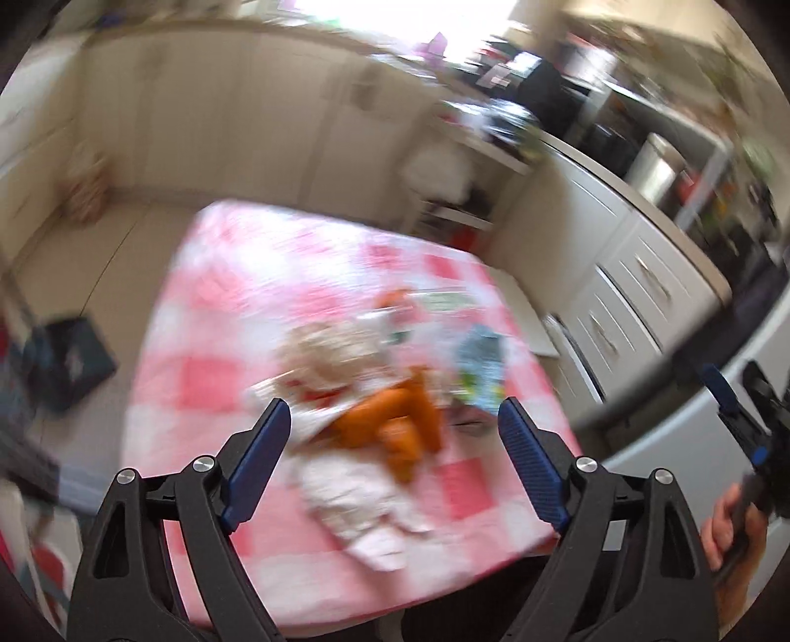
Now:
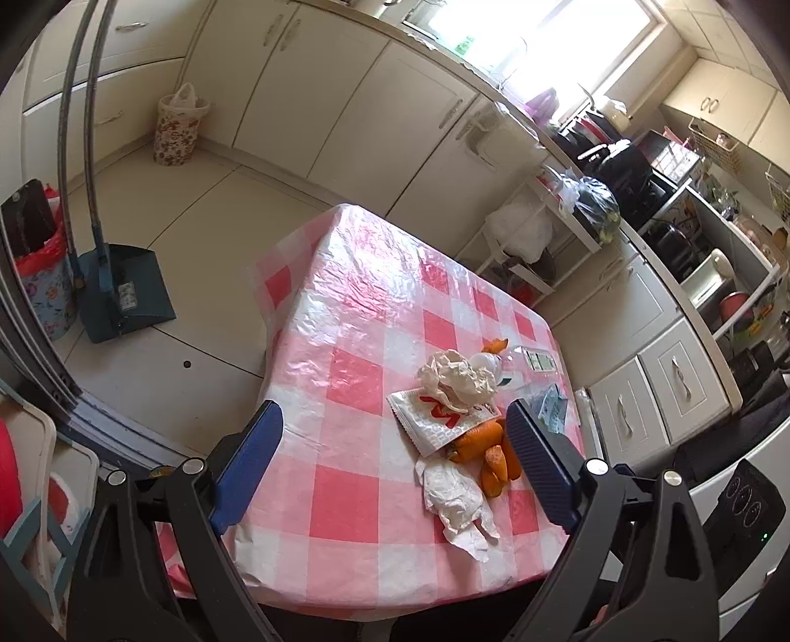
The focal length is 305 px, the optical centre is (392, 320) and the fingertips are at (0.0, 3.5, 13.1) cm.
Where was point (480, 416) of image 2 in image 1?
[369, 387]
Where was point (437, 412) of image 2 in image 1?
[311, 394]
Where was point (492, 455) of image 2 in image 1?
[388, 431]
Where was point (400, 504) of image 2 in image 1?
[272, 511]
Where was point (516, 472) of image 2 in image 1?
[438, 444]
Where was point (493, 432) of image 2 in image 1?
[389, 403]
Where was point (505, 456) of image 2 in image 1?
[418, 428]
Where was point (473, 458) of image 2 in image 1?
[370, 439]
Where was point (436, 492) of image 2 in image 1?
[312, 491]
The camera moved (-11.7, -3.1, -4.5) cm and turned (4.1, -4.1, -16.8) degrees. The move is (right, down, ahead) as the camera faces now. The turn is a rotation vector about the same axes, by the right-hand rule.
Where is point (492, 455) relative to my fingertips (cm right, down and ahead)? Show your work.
Match in image 1: (388, 431)
Lens distortion: too large to triangulate
Depth ≈ 27.9 cm
Right of the camera ≈ 10.2 cm
Down from the camera ≈ 13.8 cm
From the fingertips = (right, down, depth) - fingertips = (10.2, 13.8, 27.9) - (0.0, 3.5, 13.1) = (10.2, 10.3, 14.8) cm
If I closed now, would that point be between the fingertips? no
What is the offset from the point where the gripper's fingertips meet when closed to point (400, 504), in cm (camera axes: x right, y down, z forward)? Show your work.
Match in image 1: (272, 511)
Lens distortion: too large to triangulate
Depth ≈ 21.9 cm
Right of the camera ≈ 0.7 cm
Down from the camera ≈ 15.2 cm
From the fingertips = (right, down, depth) - fingertips = (0.7, 15.2, 21.9) - (0.0, 3.5, 13.1) = (0.7, 11.7, 8.8) cm
If I closed now, would that point be between the fingertips? no
